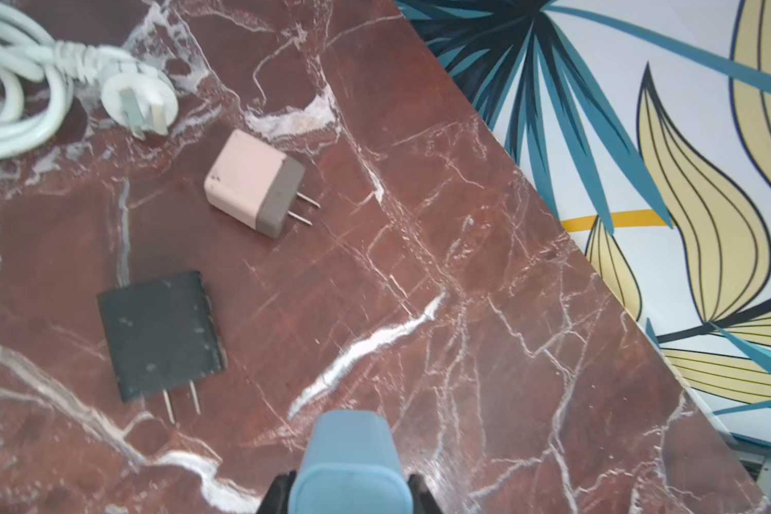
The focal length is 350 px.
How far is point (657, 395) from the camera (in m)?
0.291
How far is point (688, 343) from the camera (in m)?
0.338
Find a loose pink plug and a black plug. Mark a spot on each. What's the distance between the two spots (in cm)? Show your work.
Loose pink plug: pixel (252, 186), depth ≈ 19.3 cm
Black plug: pixel (161, 335), depth ≈ 16.9 cm
Difference across the image ≈ 8.4 cm
Depth difference = 19.3 - 16.9 = 2.4 cm
Total distance = √(difference across the image² + depth difference²) = √(8.4² + 2.4²) = 8.7 cm
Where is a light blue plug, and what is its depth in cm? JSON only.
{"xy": [348, 502], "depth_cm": 7.9}
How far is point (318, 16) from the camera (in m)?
0.252
